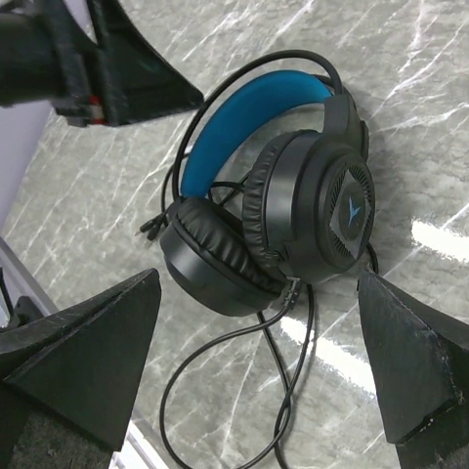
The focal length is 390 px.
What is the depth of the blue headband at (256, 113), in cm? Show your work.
Physical span ≈ 14.2 cm
Edges: (183, 173), (307, 73)
Span in the image = √((307 - 183)² + (173 - 73)²) = 159 px
Depth = focal length · physical span / span in the image = 390 · 14.2 / 159 = 34.8 cm
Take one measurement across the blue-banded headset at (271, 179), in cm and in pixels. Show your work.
Physical span ≈ 16.7 cm
Edges: (162, 234), (368, 131)
Span in the image = √((368 - 162)² + (234 - 131)²) = 230 px
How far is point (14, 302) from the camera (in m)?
0.584
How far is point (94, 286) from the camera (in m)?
0.479
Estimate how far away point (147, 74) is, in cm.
27.9
